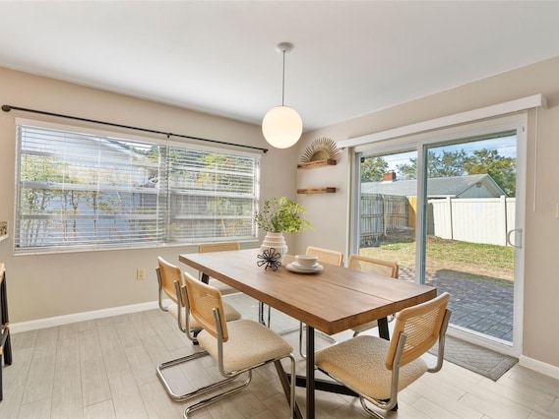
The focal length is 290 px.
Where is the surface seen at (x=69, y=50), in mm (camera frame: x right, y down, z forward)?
(-1633, -1236, 2304)

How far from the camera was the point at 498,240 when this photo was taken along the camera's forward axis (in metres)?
2.58

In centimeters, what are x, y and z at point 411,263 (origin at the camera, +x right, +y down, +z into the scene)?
(146, 59, 323)

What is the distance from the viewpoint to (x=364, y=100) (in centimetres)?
320

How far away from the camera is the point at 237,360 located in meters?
1.47

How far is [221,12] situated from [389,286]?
194 centimetres

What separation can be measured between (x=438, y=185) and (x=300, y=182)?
6.68ft

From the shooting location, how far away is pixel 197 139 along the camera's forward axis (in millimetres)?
3675

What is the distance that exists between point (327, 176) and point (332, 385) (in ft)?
9.17

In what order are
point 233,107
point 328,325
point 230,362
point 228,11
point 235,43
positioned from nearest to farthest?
point 328,325 → point 230,362 → point 228,11 → point 235,43 → point 233,107

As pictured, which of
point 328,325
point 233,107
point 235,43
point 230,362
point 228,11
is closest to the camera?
point 328,325

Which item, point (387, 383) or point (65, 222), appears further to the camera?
point (65, 222)

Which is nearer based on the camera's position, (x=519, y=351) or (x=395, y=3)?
(x=395, y=3)

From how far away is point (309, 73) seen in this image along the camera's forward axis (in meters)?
2.58

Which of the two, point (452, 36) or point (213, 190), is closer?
point (452, 36)

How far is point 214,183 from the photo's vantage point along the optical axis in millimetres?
3847

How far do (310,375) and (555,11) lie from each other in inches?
96.7

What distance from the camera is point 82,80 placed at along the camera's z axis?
284cm

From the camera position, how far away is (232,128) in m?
3.97

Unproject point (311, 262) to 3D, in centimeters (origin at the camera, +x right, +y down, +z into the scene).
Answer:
(22, 36, 203)

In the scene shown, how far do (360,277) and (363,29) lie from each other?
1.64 m

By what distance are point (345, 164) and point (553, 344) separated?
261 cm

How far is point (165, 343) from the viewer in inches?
101
